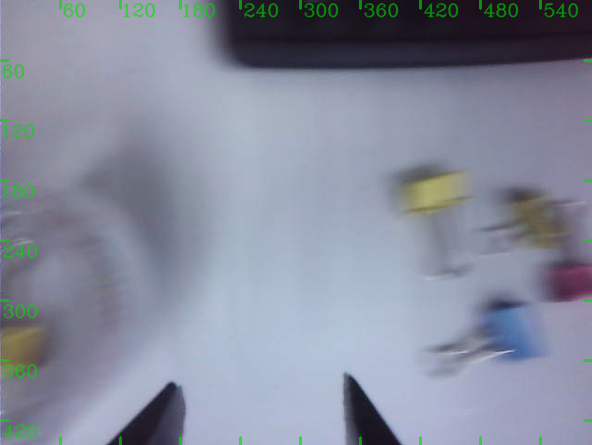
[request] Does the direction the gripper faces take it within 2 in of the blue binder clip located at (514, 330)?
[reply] no
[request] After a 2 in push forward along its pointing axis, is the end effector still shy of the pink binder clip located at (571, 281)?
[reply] yes
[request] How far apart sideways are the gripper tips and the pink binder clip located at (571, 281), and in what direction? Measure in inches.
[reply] 5.6 in right
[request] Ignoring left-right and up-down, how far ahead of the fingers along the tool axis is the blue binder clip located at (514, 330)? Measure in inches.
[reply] 3.4 in
